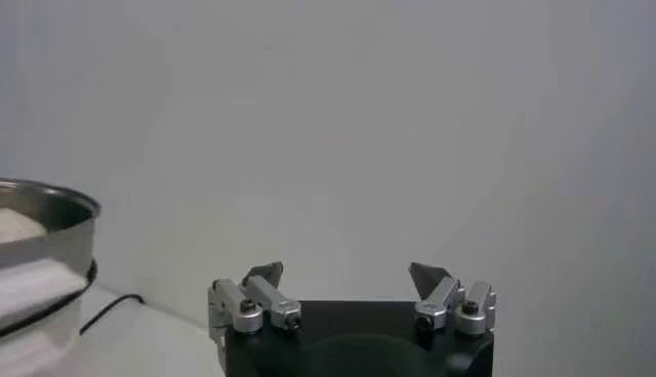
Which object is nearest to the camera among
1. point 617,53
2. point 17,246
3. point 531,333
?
point 17,246

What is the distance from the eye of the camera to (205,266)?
561mm

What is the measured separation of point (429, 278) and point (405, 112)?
30.4 centimetres

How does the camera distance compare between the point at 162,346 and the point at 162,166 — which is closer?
the point at 162,346

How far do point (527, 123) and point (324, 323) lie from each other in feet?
1.275

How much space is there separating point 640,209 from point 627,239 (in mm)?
37

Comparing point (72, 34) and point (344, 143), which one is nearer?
point (344, 143)

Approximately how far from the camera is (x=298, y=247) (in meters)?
0.514

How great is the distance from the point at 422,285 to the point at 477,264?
0.948ft

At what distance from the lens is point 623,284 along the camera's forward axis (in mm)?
405

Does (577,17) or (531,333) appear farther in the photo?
(531,333)

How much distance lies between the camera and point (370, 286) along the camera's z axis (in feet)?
1.607

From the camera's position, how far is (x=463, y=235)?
448 millimetres

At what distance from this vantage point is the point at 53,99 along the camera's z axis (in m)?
0.610

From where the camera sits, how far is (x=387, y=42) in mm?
448

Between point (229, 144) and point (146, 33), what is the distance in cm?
23.4

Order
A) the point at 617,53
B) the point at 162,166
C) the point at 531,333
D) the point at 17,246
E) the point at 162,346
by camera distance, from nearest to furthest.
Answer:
the point at 17,246 < the point at 617,53 < the point at 531,333 < the point at 162,346 < the point at 162,166

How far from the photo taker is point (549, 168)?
1.356 ft

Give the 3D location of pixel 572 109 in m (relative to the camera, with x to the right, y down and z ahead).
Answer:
(0.286, -0.099, 0.401)

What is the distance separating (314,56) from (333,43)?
33 millimetres

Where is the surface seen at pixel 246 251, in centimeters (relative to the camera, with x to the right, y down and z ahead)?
(-13.5, 9.3, 53.8)

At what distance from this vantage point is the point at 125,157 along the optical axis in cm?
58.3

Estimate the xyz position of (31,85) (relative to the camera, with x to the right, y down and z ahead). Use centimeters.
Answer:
(-55.2, -19.6, 62.0)
